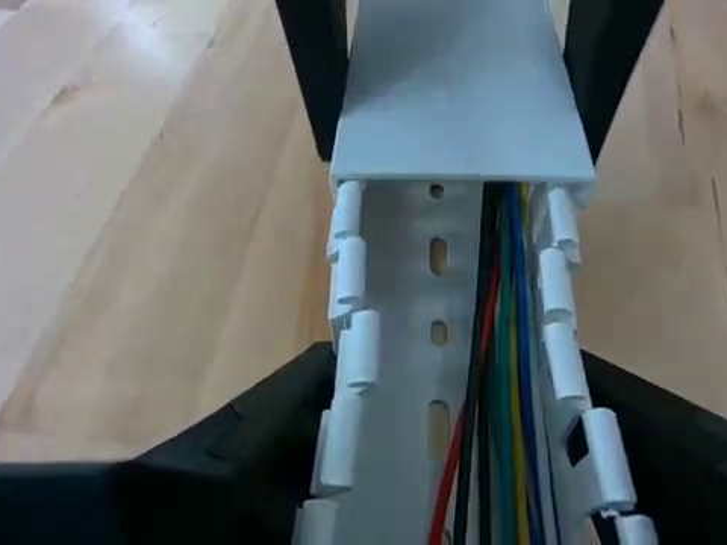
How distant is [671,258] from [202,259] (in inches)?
6.76

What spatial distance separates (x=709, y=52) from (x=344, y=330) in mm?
272

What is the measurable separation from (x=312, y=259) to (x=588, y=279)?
0.324ft

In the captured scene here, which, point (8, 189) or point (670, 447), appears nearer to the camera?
point (670, 447)

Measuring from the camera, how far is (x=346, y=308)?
0.090m

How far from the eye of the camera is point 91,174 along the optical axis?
21.1cm

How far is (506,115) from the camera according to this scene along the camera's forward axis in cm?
11.3

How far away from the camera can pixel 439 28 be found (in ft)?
0.431

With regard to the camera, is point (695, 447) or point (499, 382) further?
point (499, 382)

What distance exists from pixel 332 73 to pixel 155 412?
10.9 centimetres

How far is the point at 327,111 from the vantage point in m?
0.122

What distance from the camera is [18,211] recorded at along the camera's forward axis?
0.658 feet

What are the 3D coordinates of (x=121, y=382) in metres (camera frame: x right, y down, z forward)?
(-0.074, 0.034, 0.155)

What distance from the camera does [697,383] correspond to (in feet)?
0.470

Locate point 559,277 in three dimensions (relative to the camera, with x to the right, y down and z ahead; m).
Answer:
(0.037, 0.001, 0.091)

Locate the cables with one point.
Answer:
(499, 377)

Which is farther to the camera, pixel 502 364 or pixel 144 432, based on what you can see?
pixel 144 432

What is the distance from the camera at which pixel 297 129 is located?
0.726 ft

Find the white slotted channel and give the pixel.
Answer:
(432, 303)
